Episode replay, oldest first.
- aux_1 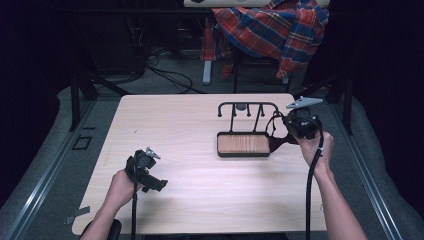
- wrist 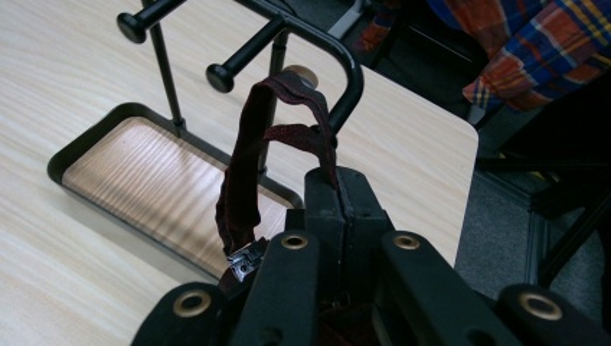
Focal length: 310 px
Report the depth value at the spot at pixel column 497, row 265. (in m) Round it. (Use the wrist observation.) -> 1.04 m
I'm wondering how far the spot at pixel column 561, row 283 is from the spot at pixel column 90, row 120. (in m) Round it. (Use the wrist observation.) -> 1.39 m
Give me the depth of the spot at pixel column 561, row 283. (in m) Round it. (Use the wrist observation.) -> 1.06 m
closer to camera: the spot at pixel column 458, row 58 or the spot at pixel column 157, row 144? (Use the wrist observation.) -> The spot at pixel column 157, row 144
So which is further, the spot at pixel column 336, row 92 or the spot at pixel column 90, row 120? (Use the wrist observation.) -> The spot at pixel column 336, row 92
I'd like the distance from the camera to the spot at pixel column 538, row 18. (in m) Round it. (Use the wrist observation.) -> 0.71 m
